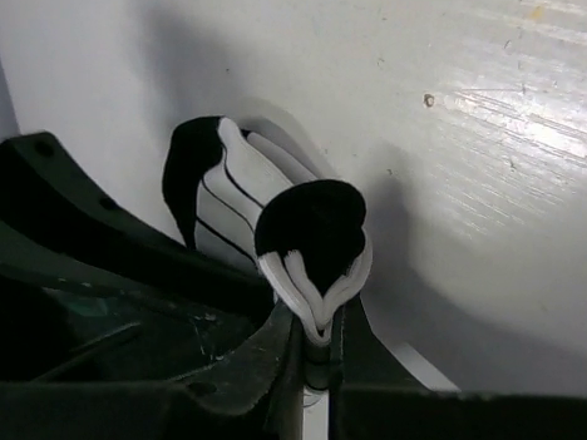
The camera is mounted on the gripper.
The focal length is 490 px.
(1) which is nearer, the spot at [341, 108] or the spot at [279, 396]
1. the spot at [279, 396]
2. the spot at [341, 108]
Solution: 1
(2) Assess if the spot at [425, 158] is at a larger distance from the camera than the spot at [310, 115].
1. No
2. Yes
Solution: 1
(3) what is distance of the spot at [386, 317] to the camera
1. 14.5 centimeters
2. 23.8 centimeters
Solution: 1
(4) Length of the straight line joining the spot at [310, 115] and the spot at [279, 396]?
1. 17.8 centimeters
2. 9.5 centimeters
Solution: 2
(5) I want to know how far the spot at [274, 90] is from the spot at [341, 108].
1. 5.5 centimeters
2. 3.2 centimeters
Solution: 2
